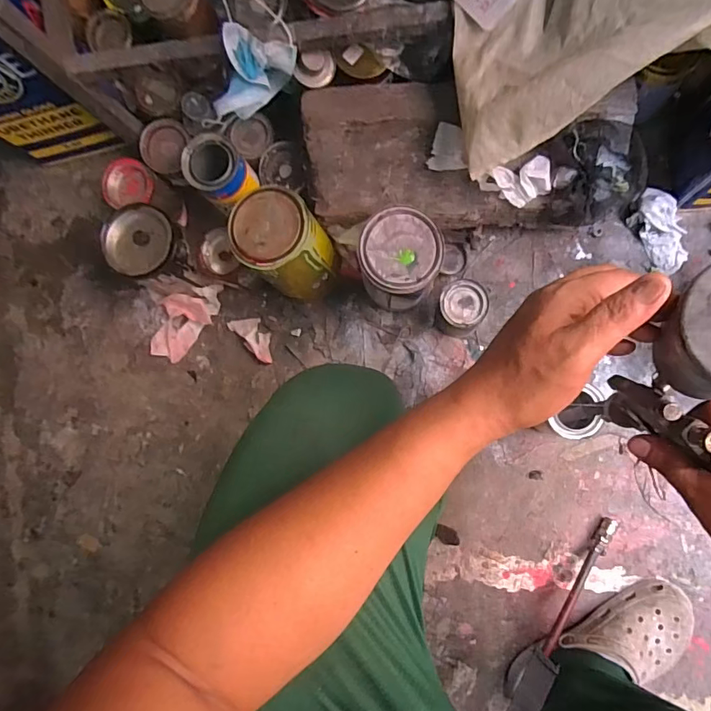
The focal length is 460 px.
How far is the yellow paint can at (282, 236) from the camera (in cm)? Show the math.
Endpoints: (246, 196), (320, 296)
Real size ~ 16.6 cm
Size in pixels = sqrt((320 - 246)**2 + (296 - 196)**2) = 124 px
Depth = focal length * real size / size in pixels = 460 * 16.6 / 124 = 61.6 cm
